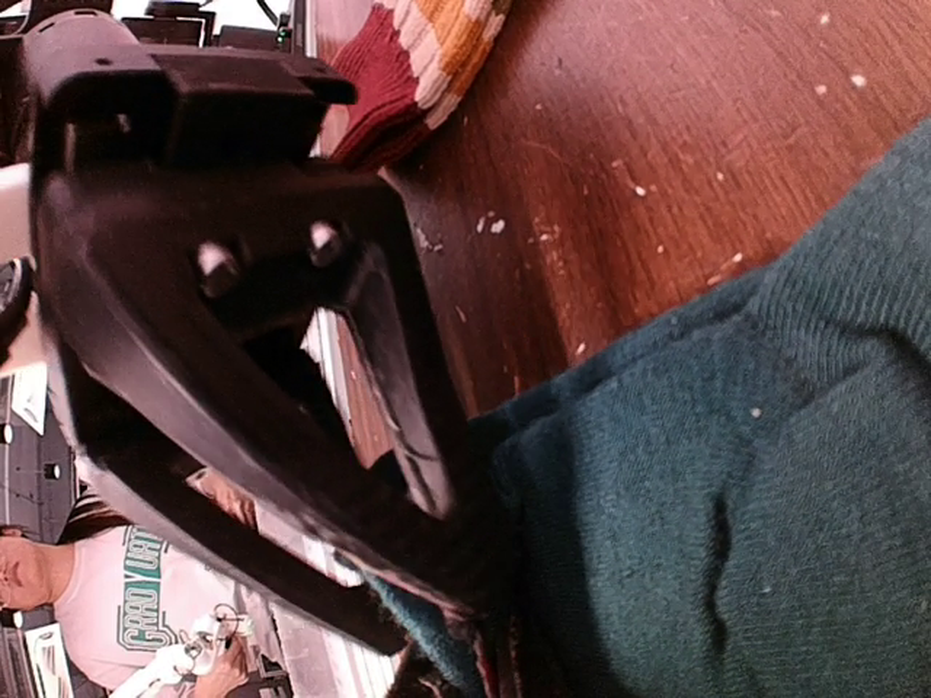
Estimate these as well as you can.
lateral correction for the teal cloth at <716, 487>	right
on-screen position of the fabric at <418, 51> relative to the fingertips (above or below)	above
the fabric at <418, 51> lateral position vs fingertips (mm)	left: 16
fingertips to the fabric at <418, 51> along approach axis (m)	0.07
